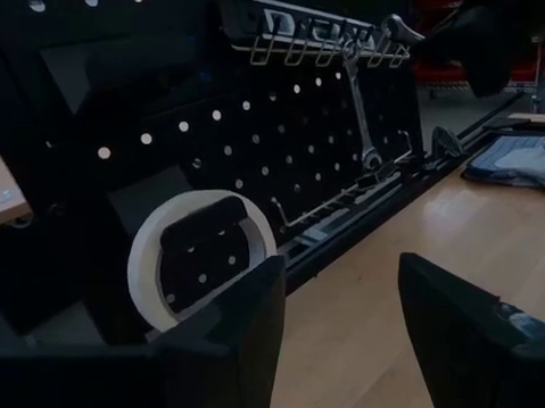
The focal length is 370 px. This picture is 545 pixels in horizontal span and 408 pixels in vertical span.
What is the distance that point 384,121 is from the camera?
1.505 feet

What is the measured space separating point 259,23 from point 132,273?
8.89 inches

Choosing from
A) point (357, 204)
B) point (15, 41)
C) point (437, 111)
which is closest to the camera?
point (15, 41)

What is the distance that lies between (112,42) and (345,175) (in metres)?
0.27

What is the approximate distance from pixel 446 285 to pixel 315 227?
12.87 inches

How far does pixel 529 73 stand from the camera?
2944mm

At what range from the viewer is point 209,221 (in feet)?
0.77

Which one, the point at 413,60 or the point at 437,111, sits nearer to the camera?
the point at 413,60

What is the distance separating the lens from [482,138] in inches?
23.28

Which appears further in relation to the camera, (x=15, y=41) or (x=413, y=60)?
(x=413, y=60)

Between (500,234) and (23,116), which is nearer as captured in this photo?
(23,116)

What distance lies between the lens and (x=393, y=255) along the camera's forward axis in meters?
0.39

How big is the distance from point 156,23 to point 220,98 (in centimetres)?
7.2

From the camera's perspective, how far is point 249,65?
335 mm

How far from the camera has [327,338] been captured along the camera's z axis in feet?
1.02

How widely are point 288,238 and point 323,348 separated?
12.0cm

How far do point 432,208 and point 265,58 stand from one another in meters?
0.28

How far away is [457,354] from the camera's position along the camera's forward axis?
0.07 meters

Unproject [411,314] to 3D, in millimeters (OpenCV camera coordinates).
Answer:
(35, 28, 91)

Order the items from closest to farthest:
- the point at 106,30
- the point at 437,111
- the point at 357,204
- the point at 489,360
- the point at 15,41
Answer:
1. the point at 489,360
2. the point at 15,41
3. the point at 106,30
4. the point at 357,204
5. the point at 437,111

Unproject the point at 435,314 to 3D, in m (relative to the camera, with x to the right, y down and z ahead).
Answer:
(0.036, 0.024, 0.077)

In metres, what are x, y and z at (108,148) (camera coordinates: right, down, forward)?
(-0.115, -0.039, 0.272)

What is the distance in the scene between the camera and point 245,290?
0.262ft
